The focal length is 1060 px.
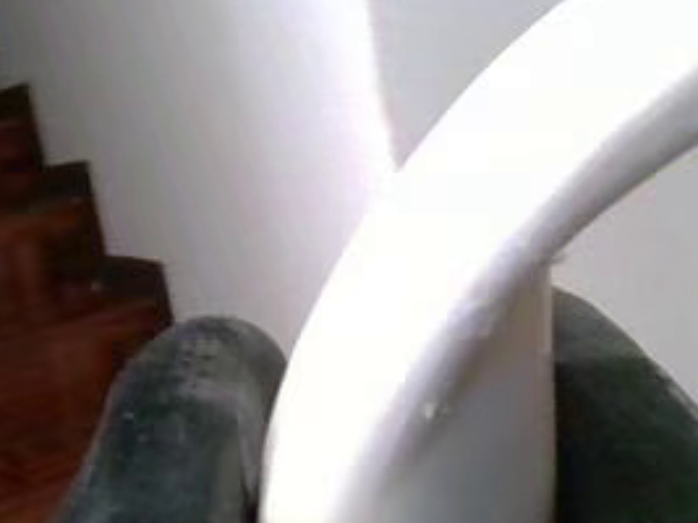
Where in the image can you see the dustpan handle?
(631, 53)

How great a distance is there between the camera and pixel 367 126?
0.963m

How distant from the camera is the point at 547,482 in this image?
0.066 m

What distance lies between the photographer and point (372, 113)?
0.964 metres

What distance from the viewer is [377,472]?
6.0cm

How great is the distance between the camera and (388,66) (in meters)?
0.977

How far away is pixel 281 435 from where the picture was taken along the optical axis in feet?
0.219
